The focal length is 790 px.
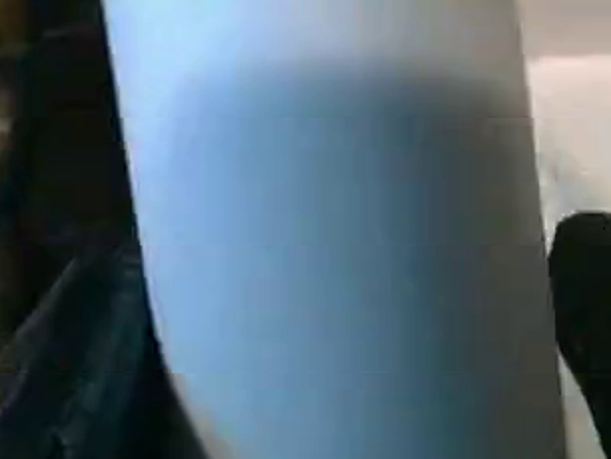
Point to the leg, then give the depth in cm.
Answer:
(332,264), 6.7 cm

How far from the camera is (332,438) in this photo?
6.9 cm

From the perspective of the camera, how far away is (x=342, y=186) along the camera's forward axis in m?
0.067

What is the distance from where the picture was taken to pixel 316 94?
6.7 centimetres

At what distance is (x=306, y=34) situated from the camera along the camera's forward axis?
2.61 inches

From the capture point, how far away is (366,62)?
0.066m

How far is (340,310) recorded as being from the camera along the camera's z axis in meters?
0.068

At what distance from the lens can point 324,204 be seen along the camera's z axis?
6.7 cm

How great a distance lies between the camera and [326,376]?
0.224 feet
